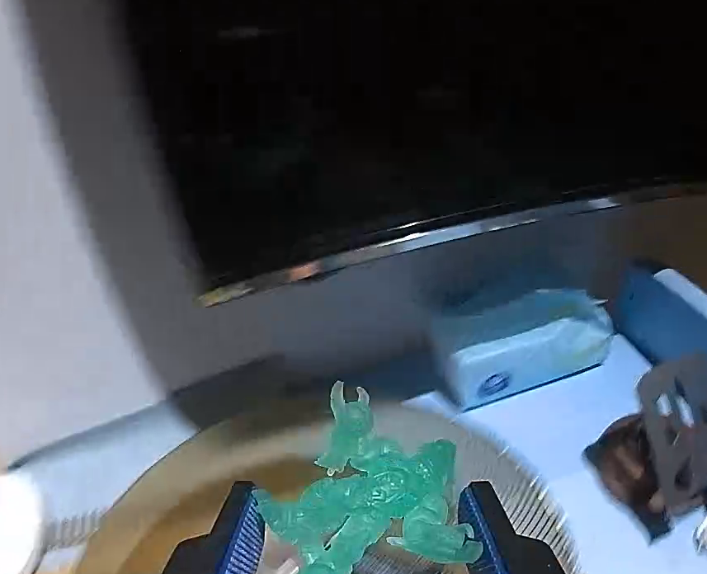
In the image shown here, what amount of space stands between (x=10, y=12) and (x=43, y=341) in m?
0.27

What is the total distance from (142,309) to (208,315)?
0.179ft

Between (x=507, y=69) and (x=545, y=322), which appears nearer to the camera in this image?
(x=507, y=69)

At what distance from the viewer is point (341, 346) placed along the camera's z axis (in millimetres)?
436

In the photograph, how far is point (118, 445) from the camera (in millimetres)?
407

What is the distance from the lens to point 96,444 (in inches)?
16.18

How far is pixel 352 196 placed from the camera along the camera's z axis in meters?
0.27

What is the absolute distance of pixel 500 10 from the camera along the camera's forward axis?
0.23 meters

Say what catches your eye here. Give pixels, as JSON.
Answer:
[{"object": "translucent green figurine", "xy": [376, 511]}]

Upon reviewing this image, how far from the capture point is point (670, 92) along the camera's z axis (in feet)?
0.89

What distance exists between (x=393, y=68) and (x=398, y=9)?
0.03 metres

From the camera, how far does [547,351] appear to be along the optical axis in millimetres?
373

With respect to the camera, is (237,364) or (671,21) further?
(237,364)

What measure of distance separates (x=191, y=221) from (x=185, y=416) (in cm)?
22.6

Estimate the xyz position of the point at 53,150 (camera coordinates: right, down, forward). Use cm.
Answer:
(-21.2, -10.5, 31.0)

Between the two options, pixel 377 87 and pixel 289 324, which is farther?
pixel 289 324

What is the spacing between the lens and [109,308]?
374mm

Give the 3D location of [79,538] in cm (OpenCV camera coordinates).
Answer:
(-22.1, 19.1, 32.5)
